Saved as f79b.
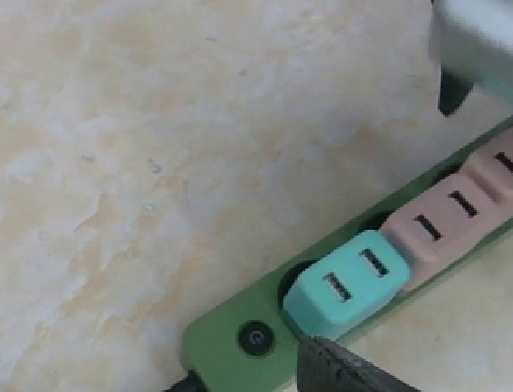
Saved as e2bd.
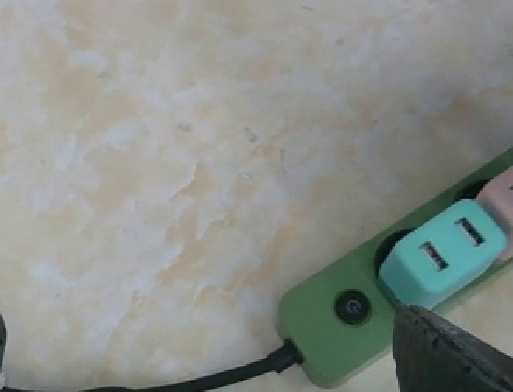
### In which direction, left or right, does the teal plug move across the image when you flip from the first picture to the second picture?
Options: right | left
right

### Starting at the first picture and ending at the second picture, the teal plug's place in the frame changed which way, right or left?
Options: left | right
right

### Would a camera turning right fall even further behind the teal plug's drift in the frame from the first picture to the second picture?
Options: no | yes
no

